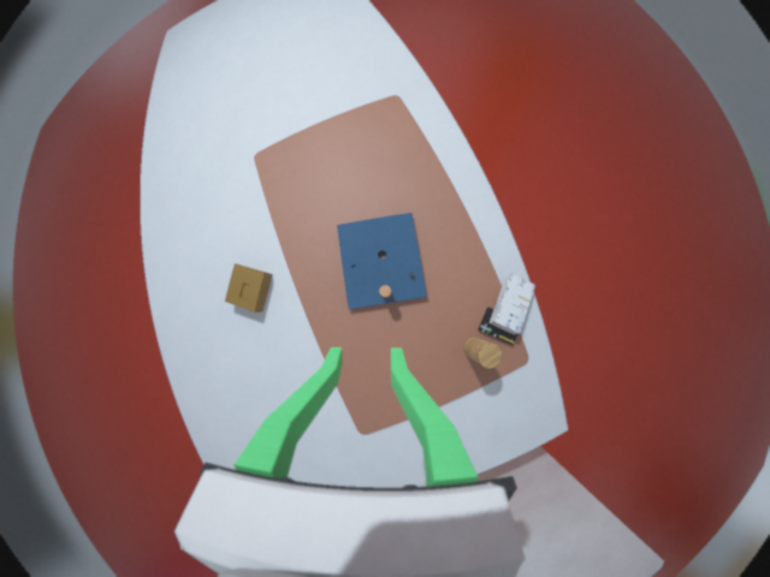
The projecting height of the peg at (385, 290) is 4.0 centimetres.
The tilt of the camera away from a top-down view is 5°.
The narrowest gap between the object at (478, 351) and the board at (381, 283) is 8.4 centimetres.
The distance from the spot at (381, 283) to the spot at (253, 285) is 18.6 centimetres.
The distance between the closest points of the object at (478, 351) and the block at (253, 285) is 29.9 centimetres.
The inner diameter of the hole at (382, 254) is 1.2 centimetres.
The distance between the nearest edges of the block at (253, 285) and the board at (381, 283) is 11.1 centimetres.
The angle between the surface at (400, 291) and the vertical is 90°.
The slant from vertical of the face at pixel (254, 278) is 88°.
